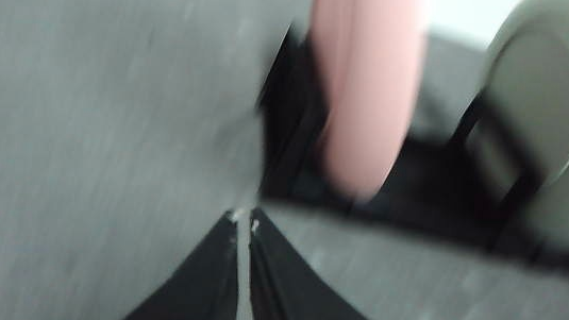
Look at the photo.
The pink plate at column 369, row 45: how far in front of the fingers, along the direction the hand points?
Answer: 14.6 centimetres
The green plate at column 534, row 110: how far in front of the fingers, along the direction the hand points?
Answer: 23.3 centimetres
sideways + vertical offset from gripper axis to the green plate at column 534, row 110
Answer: 21.5 centimetres to the right and 5.6 centimetres down
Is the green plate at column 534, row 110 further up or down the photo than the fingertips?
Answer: Up
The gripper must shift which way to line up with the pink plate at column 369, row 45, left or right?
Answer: Right
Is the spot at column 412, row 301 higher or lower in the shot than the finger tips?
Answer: Lower
